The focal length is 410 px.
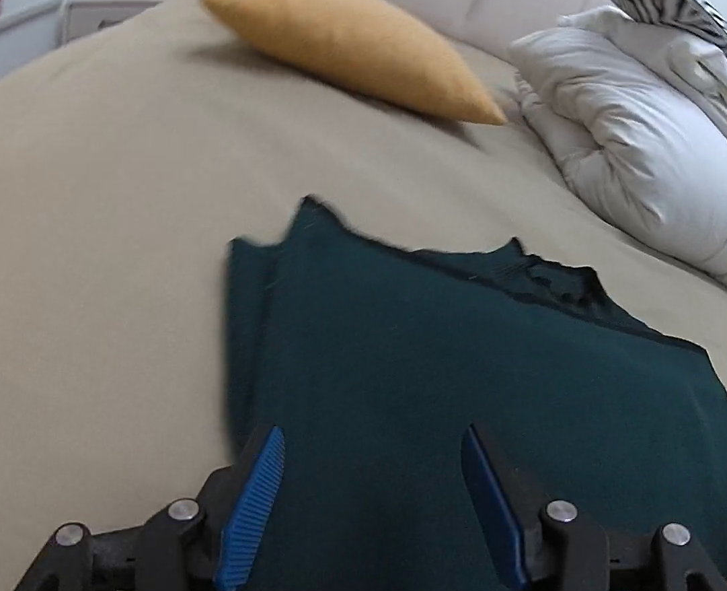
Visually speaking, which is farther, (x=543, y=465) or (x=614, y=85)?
(x=614, y=85)

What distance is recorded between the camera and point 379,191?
34.5cm

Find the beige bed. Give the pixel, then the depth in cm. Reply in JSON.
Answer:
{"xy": [35, 261], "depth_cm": 18.3}

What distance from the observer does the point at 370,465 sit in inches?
6.69

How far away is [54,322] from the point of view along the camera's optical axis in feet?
0.54

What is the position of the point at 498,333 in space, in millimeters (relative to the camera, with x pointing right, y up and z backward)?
(88, -24, -259)

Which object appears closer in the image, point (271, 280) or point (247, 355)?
point (247, 355)

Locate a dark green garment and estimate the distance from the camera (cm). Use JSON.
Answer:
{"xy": [438, 416], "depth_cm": 20.0}

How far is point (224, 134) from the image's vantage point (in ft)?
1.10

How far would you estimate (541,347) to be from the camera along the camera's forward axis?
265 mm

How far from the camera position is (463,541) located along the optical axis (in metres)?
0.16

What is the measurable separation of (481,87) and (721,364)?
502mm

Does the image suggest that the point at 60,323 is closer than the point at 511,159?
Yes

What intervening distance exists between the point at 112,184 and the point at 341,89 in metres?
0.36

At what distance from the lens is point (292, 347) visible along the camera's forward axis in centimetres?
19.8

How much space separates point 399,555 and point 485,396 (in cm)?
10.3

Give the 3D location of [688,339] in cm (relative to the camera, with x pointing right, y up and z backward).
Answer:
(39.3, -4.6, -38.6)

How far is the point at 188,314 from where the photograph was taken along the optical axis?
0.651 ft

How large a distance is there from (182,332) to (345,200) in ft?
0.57

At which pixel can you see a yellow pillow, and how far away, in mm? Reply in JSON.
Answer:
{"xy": [358, 52], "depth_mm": 460}
